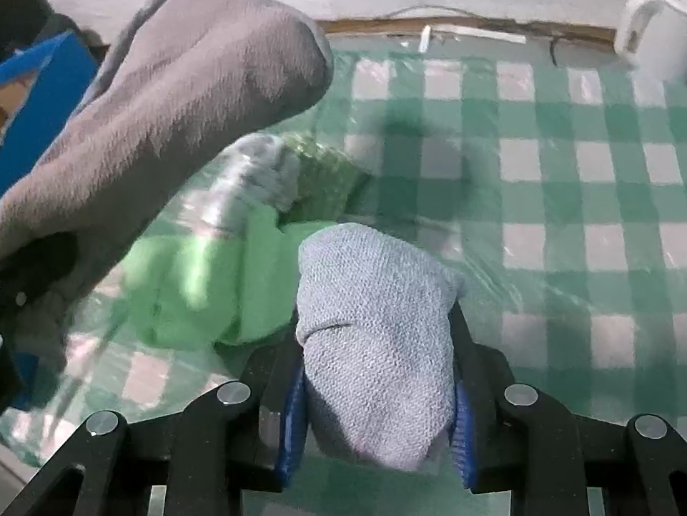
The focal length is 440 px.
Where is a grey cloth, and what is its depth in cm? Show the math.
Pixel: (373, 300)
Edge pixels: (300, 342), (452, 352)
Span in the image = √((452 − 300)² + (352 − 342)²) = 152 px
Physical span ≈ 3.4 cm
Distance from the camera = focal length × physical span ÷ span in the image = 440 × 3.4 ÷ 152 = 9.8 cm
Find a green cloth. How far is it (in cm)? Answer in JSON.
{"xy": [194, 291], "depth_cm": 25.4}
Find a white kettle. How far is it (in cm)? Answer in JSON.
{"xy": [659, 39], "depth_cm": 63.4}
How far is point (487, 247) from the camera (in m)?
0.293
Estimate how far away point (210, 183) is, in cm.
33.5
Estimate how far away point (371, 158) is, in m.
0.338
